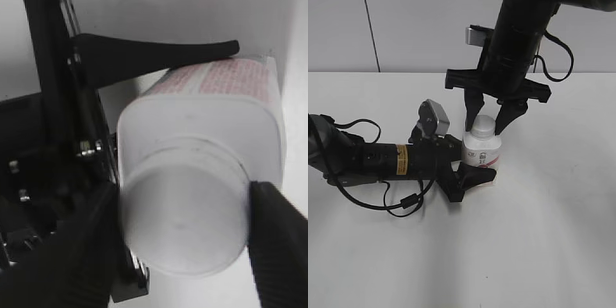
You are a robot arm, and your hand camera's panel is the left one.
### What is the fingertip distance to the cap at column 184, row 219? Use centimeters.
1.6 centimeters

